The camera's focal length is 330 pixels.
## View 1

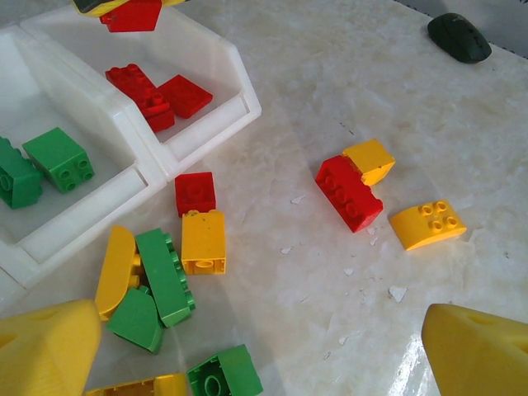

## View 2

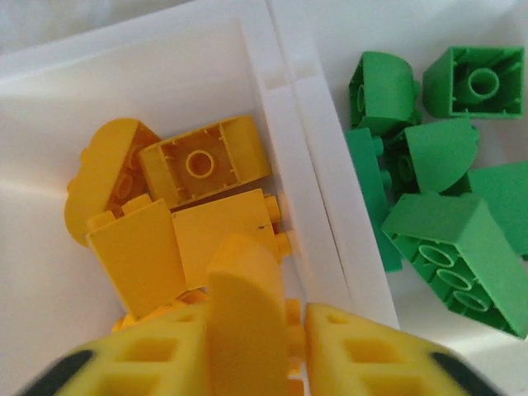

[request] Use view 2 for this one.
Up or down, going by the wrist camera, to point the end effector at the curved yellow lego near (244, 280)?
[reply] Up, in the image.
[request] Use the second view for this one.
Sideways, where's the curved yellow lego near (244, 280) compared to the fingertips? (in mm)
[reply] Best guess: 4 mm to the left.
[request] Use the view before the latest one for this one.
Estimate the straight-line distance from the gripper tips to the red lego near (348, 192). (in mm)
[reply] I estimate 204 mm.
